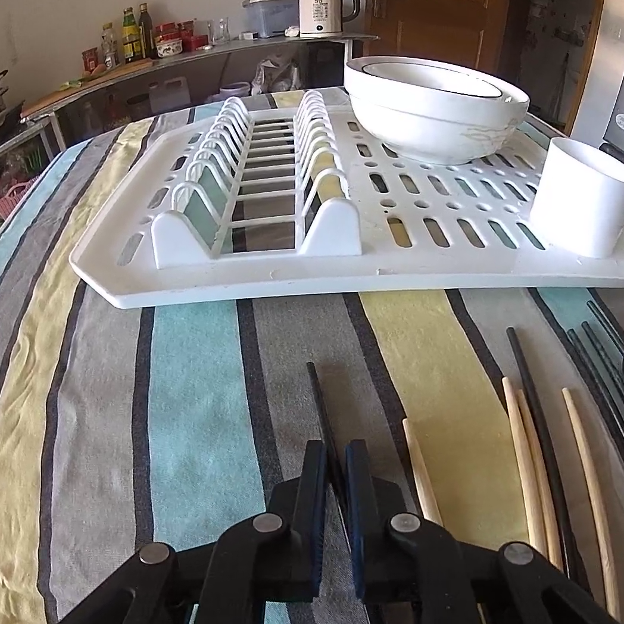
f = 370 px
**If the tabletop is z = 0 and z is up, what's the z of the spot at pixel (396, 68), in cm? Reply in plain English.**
Its height is 7.5cm.

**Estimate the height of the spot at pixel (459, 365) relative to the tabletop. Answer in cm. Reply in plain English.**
Its height is 0.0cm.

